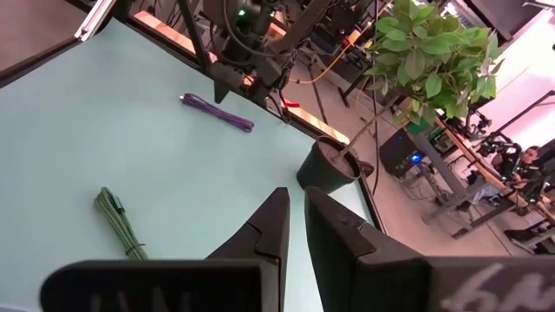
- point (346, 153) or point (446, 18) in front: point (446, 18)
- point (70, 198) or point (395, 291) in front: point (395, 291)
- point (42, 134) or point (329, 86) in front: point (42, 134)
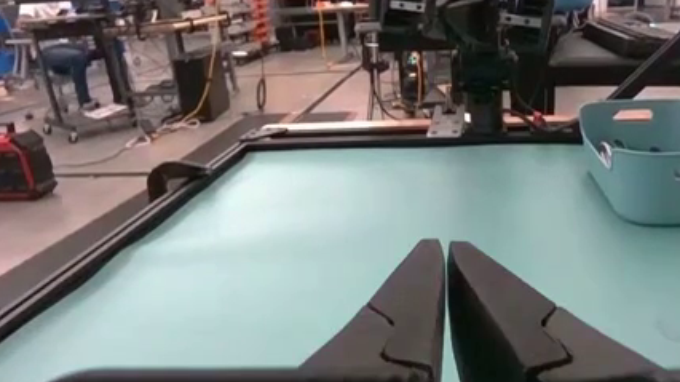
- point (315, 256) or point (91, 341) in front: point (91, 341)
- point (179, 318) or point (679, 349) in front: point (679, 349)
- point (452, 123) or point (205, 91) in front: point (452, 123)
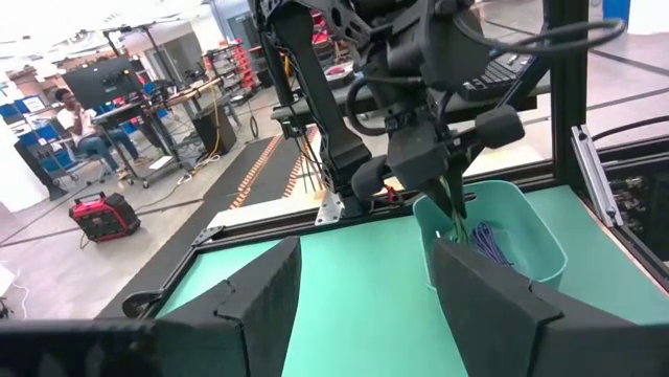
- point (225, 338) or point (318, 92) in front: point (225, 338)
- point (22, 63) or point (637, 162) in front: point (637, 162)
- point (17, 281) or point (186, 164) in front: point (17, 281)
